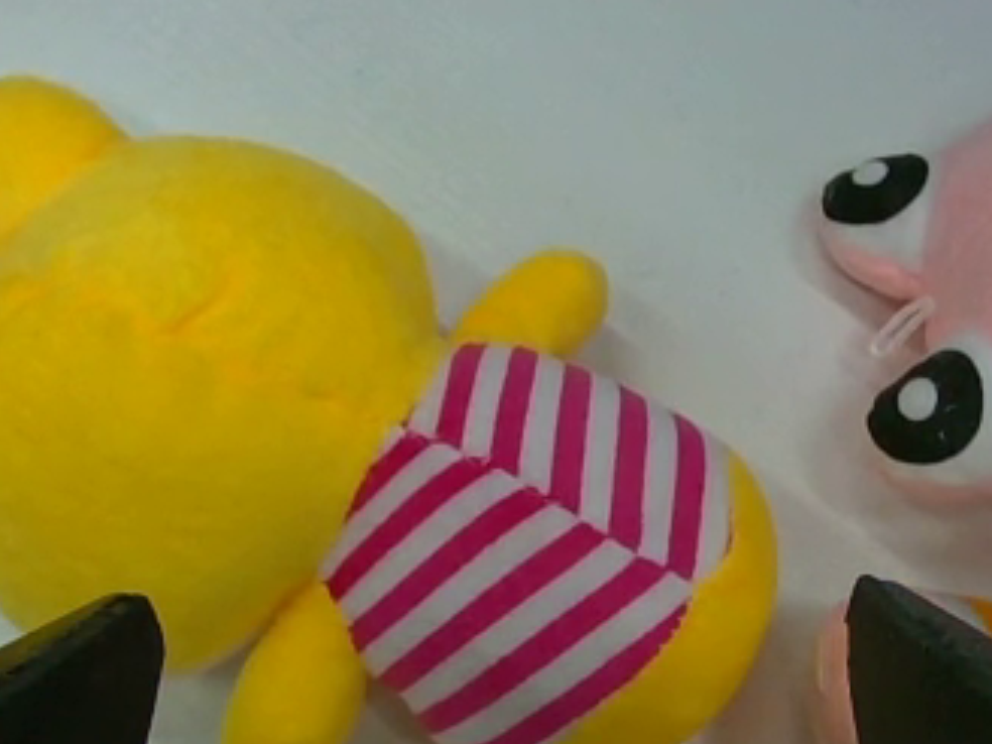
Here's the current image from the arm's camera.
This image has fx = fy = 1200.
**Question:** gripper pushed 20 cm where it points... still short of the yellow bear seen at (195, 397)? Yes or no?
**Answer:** No.

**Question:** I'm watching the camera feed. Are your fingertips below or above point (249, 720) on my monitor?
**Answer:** Above.

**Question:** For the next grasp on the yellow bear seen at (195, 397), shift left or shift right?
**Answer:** Left.

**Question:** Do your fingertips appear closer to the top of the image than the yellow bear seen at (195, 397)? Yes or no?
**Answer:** No.

